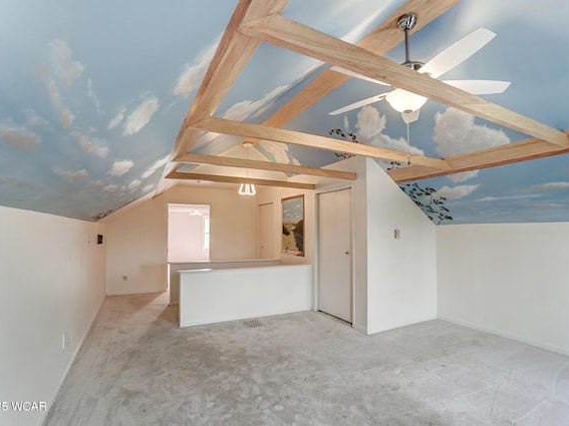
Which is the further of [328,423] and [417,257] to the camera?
[417,257]

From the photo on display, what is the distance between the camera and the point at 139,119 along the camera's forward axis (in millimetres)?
1723

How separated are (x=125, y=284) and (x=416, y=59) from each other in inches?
257

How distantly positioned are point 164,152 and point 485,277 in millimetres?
4293

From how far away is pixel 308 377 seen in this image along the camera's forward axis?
2739 millimetres

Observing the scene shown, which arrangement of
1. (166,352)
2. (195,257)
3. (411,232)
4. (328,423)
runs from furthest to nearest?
(195,257) > (411,232) > (166,352) > (328,423)

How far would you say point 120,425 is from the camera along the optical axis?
2.11m

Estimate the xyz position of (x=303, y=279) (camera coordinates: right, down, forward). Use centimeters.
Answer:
(32, 110, 502)

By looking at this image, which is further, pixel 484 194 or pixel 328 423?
pixel 484 194

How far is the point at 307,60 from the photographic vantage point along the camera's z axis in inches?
85.1

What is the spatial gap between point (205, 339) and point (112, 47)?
3.47 metres

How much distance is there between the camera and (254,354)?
3.27 meters

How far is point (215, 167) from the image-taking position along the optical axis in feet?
22.4

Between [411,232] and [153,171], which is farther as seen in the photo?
[411,232]

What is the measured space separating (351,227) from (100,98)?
11.6ft

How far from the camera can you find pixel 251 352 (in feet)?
10.9

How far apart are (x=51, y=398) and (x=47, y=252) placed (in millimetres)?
1099

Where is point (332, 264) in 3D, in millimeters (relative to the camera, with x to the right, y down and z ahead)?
(762, 804, 4728)

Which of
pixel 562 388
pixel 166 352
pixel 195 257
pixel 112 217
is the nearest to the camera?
pixel 562 388

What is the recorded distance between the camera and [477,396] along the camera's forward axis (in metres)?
2.41

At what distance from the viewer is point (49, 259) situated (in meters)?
2.42

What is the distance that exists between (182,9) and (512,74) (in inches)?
90.6

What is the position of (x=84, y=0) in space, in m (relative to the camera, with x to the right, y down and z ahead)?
(-0.48, -0.51, 0.74)
